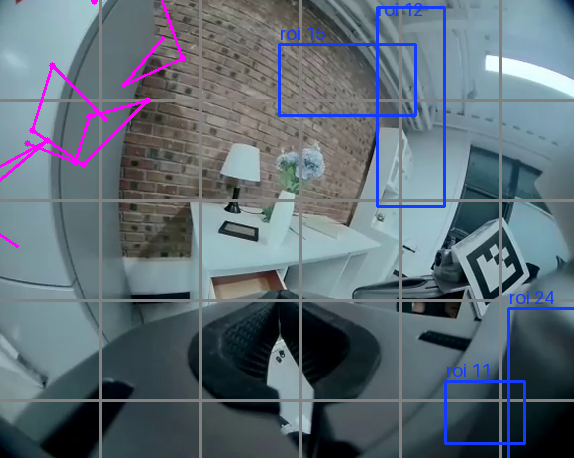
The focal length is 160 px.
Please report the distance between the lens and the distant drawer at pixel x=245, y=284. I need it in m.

0.656

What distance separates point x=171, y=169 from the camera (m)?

0.660

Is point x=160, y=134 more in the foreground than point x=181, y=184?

yes

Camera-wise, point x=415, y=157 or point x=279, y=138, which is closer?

point x=279, y=138

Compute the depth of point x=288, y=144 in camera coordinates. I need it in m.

1.022

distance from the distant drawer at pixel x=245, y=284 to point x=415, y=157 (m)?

3.262

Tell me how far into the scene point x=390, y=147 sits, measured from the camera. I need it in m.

1.504

